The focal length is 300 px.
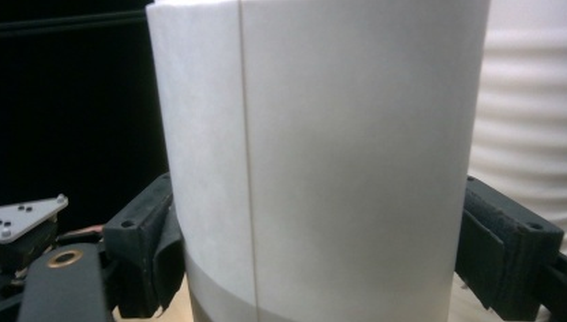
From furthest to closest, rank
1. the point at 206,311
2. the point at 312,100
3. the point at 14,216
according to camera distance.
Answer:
the point at 14,216, the point at 206,311, the point at 312,100

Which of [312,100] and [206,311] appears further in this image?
[206,311]

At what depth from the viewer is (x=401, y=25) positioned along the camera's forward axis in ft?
0.144

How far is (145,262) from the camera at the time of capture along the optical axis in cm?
6.7

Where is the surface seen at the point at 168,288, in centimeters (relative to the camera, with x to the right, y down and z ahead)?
(-2.8, 3.2, 7.3)

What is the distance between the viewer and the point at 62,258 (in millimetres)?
63

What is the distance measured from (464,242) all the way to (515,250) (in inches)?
0.50

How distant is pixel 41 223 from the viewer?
10.87 inches

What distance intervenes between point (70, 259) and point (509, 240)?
0.321ft

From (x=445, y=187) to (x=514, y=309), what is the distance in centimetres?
3.8

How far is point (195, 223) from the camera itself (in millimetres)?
65

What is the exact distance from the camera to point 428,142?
5.2 centimetres

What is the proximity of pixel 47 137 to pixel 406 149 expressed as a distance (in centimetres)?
86.2

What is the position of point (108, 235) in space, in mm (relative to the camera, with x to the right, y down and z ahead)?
(-39, 16, 65)

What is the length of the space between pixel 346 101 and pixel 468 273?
62mm

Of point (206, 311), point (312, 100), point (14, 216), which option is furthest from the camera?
point (14, 216)

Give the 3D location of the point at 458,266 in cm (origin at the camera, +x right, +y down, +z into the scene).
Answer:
(4.8, 2.9, 8.0)

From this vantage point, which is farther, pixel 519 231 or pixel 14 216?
pixel 14 216

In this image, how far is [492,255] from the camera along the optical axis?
0.070 meters

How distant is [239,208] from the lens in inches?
2.25

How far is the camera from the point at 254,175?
0.053 m

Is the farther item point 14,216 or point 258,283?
point 14,216

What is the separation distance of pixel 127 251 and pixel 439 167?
6.8 cm
